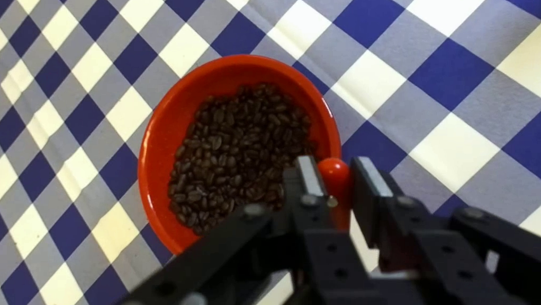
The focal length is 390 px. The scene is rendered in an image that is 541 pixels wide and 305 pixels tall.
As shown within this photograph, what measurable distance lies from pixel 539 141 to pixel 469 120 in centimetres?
4.5

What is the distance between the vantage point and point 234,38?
1.209 ft

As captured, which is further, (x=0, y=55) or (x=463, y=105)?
(x=0, y=55)

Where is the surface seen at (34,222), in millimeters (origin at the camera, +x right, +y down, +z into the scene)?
(-258, 76, 421)

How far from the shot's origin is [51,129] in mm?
436

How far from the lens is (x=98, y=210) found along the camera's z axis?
0.392m

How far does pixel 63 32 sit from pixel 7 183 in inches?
7.45

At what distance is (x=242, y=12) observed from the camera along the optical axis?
370mm

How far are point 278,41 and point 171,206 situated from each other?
6.83 inches

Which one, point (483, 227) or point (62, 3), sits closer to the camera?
point (483, 227)

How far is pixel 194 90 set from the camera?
320mm

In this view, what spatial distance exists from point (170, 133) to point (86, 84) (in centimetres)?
16.6

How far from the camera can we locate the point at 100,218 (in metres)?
0.390

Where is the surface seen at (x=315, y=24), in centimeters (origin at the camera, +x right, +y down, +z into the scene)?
(3.9, -11.3, 34.1)

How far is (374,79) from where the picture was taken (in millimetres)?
316

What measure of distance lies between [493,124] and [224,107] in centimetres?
20.5

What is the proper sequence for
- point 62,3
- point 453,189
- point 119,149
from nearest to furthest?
point 453,189 → point 119,149 → point 62,3

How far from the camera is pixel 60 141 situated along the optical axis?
42.7cm

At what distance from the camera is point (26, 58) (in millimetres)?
470

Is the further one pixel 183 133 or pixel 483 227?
pixel 183 133

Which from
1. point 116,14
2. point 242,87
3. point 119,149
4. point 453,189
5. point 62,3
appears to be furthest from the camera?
point 62,3

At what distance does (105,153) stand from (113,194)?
0.148 feet

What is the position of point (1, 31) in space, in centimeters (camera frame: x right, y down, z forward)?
(-35.4, -15.9, 49.6)
